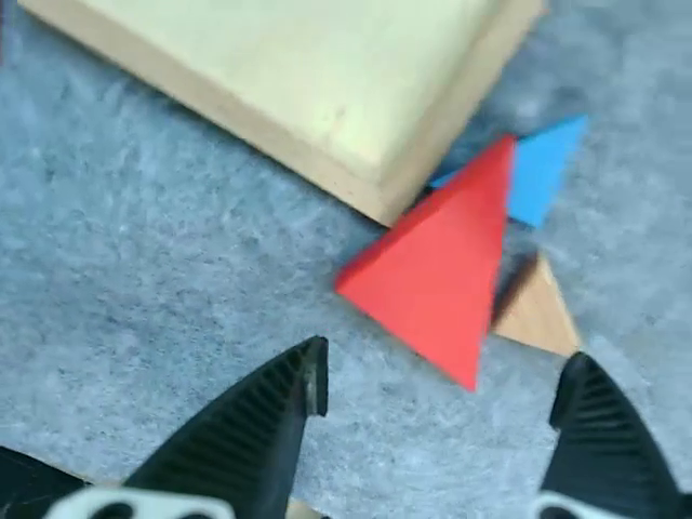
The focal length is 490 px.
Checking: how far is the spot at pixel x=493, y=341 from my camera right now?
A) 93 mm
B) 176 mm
B
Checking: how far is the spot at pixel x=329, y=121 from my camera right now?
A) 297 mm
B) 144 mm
B
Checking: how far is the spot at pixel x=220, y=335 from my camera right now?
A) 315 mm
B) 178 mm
B
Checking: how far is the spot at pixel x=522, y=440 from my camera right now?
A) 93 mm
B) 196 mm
B
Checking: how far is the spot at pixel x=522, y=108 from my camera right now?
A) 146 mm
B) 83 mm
A
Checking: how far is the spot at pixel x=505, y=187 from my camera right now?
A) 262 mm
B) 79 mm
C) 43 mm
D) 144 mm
D
